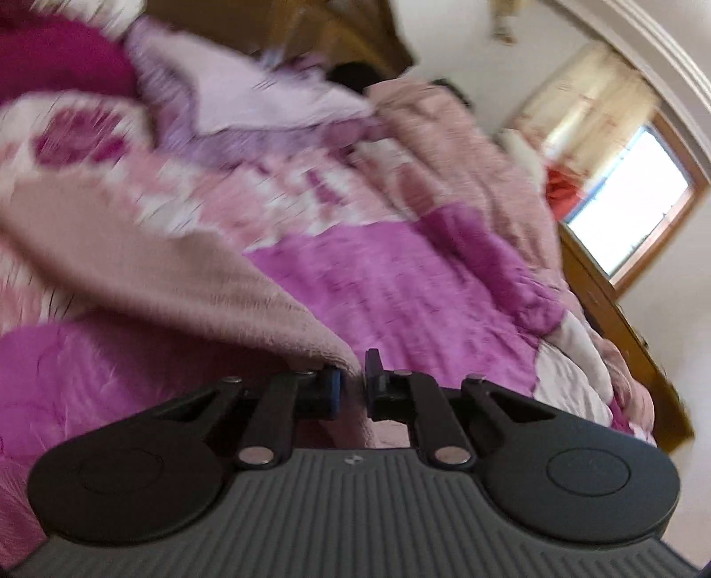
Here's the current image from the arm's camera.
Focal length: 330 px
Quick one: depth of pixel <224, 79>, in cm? 36.6
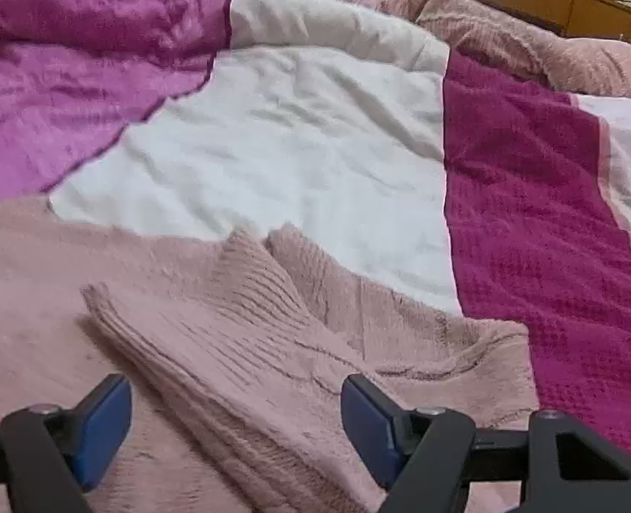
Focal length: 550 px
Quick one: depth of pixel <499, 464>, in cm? 8.9
